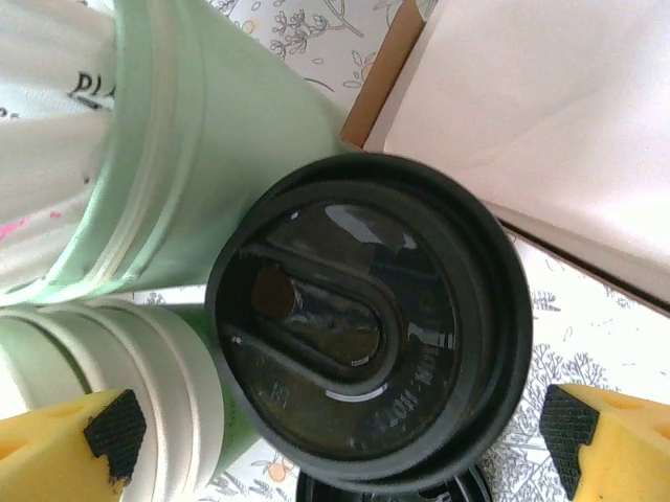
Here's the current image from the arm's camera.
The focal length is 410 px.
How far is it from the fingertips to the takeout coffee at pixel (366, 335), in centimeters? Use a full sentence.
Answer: From the end effector fingertips to the takeout coffee at pixel (366, 335) it is 1.7 cm.
